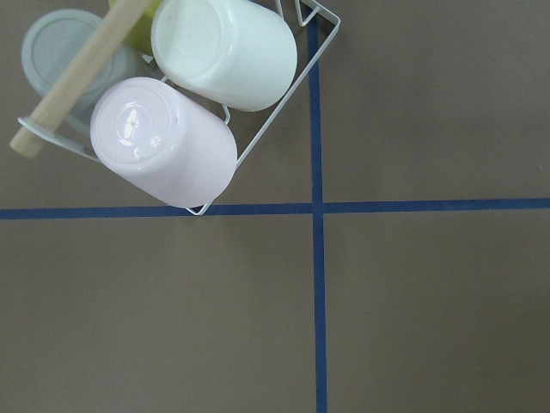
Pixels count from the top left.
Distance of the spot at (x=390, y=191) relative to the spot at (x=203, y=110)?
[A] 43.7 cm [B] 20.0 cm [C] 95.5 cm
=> [B] 20.0 cm
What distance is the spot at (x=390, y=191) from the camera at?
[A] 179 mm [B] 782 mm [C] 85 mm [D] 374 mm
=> [D] 374 mm
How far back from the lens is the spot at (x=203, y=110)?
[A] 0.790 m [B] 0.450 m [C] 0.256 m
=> [C] 0.256 m
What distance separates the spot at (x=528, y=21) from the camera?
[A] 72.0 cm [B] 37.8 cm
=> [B] 37.8 cm
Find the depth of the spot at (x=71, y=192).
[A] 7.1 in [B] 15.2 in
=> [B] 15.2 in
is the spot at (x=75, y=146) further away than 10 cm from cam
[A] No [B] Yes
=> [B] Yes
